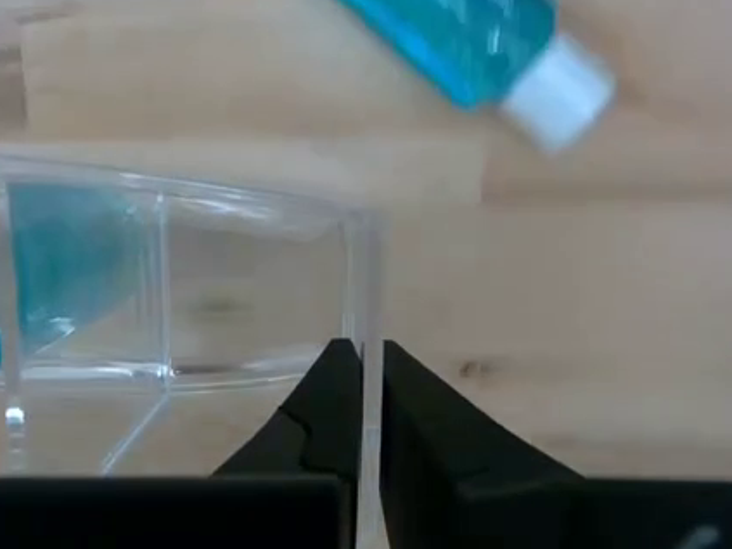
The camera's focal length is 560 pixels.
The camera sees the point at x=400, y=381 at a depth of 9 cm.
The point at x=694, y=45 and the point at x=516, y=368 differ in depth, and the closer of them is the point at x=694, y=45.
Comparing the point at x=137, y=151 with the point at x=340, y=387, the object at greater depth is the point at x=137, y=151.
The direct distance between the point at x=400, y=381 and the point at x=137, y=151 works out to 13 cm.
A straight line from the point at x=516, y=368 to the point at x=570, y=11 would be 10 cm long.
Between the point at x=532, y=331 and the point at x=694, y=45, the distance is 9 cm.
Seen from the camera, the point at x=570, y=11 lies at a depth of 16 cm.
